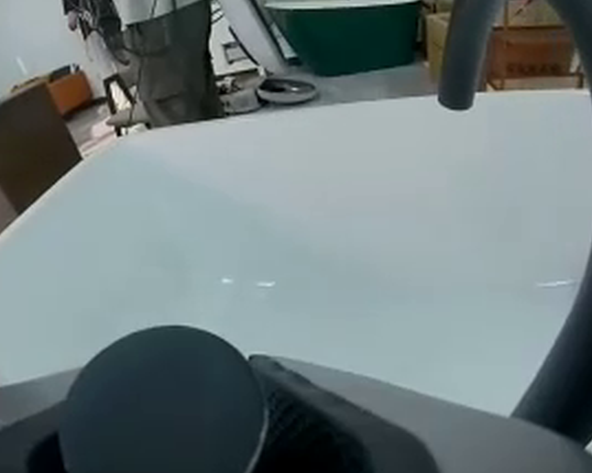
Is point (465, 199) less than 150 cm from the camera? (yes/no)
yes

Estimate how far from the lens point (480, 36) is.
Estimated at 18.1 cm.

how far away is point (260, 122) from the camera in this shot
The camera is 73.8 cm from point (260, 122).

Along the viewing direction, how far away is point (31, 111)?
About 108.3 cm from the camera.

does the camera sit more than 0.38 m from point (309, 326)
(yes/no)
yes

